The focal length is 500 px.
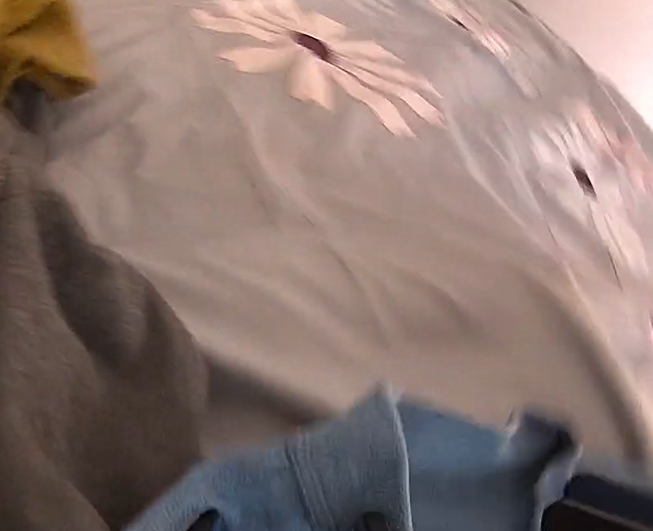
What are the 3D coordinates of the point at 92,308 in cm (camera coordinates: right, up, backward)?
(-7.0, -1.1, -13.7)

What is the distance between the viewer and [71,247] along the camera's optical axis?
0.464 ft

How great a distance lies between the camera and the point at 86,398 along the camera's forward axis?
0.12 meters

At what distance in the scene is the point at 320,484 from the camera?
11.4 centimetres

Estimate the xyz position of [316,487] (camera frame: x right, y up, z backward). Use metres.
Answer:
(-0.002, -0.054, -0.113)

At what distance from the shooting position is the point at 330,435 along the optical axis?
0.398 feet

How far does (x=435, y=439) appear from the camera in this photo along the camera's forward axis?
144 millimetres

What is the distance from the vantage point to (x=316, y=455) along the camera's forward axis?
0.12 metres

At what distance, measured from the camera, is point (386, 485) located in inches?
4.44

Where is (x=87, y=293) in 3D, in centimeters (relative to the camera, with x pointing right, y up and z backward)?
(-7.2, -0.6, -13.8)

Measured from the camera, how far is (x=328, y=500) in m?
0.11

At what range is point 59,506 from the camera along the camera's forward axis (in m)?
0.10
